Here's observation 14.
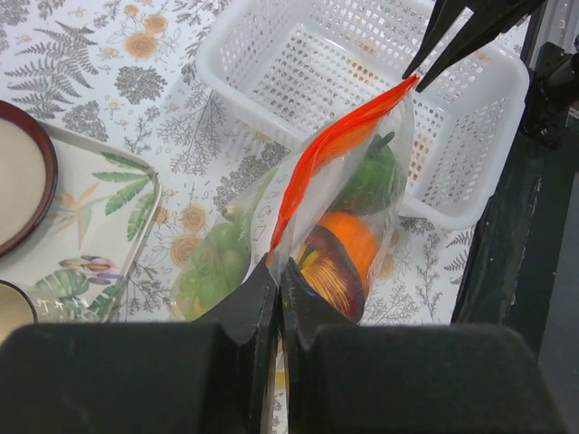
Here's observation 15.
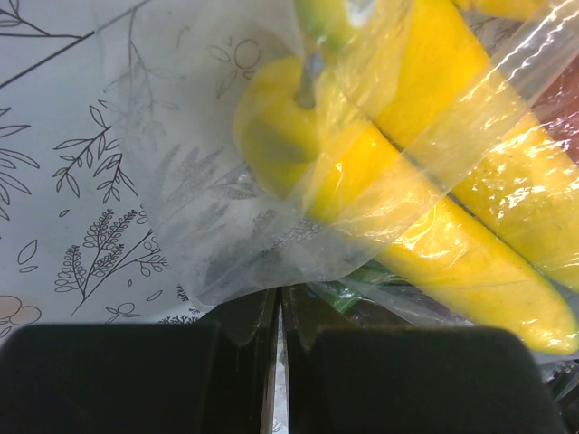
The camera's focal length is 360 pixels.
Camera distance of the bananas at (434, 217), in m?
It's roughly 0.117 m from the lens.
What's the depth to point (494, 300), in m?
0.129 m from the camera.
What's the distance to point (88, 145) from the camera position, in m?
0.095 m or so.
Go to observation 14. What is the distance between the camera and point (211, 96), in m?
It's roughly 0.472 m from the lens.
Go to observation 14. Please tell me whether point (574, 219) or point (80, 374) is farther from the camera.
It's point (574, 219).
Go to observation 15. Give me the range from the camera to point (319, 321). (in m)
Looks like 0.080 m.
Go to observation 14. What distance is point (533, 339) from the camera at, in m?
Roughly 0.466 m.
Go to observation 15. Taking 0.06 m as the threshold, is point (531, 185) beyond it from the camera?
yep
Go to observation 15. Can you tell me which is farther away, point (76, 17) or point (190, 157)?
Point (190, 157) is deeper.
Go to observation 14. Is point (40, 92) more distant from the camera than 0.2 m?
yep
